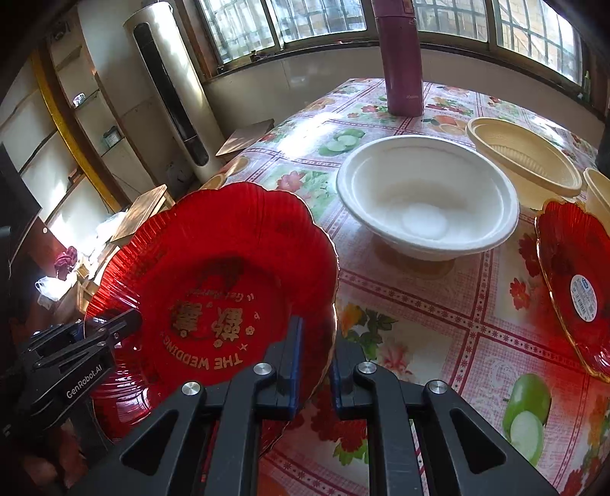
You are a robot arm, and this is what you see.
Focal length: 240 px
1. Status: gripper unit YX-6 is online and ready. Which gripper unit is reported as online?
The unit reported as online is YX-6.
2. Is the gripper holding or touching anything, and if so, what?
A red plate with a scalloped edge
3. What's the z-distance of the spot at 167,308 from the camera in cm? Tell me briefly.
Depth: 16.9 cm.
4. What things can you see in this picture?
Red plates, white bowl, cream baskets, purple bottle, green vegetable pieces, patterned tablecloth, gripper, windows
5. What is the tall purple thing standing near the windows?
A bottle or flask
